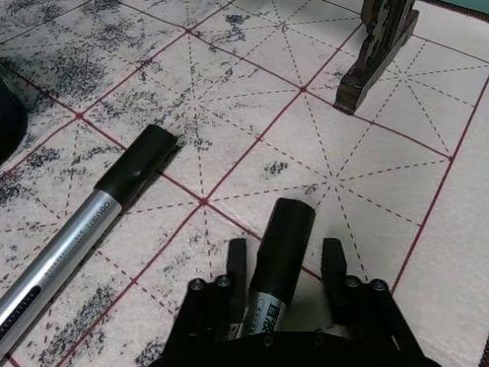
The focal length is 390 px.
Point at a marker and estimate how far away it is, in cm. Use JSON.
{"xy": [129, 175], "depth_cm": 19.4}
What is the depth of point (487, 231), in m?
0.191
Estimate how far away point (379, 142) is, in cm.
22.6
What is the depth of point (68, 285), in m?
0.174
